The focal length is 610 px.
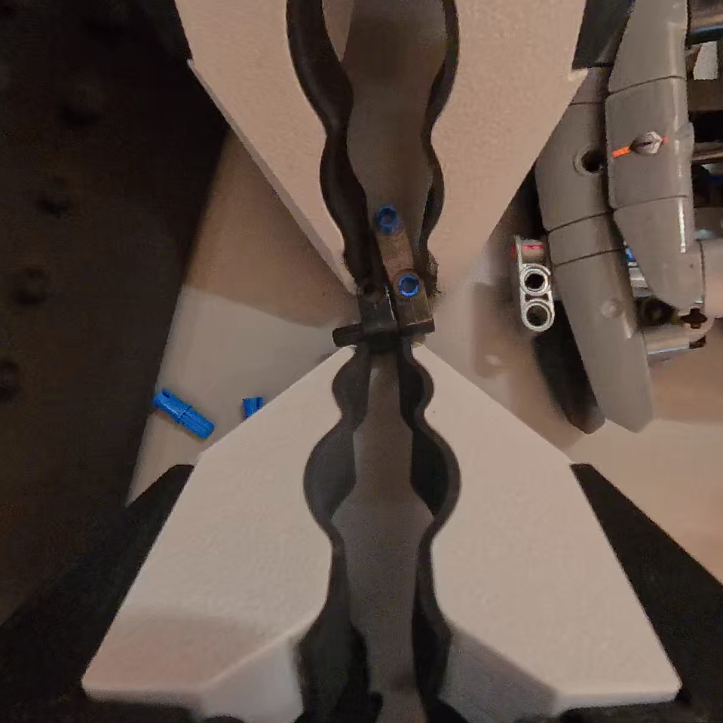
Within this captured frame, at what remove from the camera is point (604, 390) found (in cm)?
12.4

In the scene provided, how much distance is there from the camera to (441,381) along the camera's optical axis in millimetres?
115

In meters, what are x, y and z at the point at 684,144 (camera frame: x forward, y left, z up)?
(0.120, -0.064, 0.042)

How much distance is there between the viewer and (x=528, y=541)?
0.257 ft

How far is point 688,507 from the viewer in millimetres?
146

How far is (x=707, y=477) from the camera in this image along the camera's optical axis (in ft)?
0.483

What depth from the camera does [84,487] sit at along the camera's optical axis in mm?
142

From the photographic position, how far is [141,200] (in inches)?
5.87

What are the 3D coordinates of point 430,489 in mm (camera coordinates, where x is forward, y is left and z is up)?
(106, -13, -23)

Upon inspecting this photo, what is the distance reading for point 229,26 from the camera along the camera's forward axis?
10.4 cm

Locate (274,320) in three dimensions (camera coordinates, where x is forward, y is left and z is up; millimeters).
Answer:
(160, 22, 9)

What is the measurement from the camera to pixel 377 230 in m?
0.149
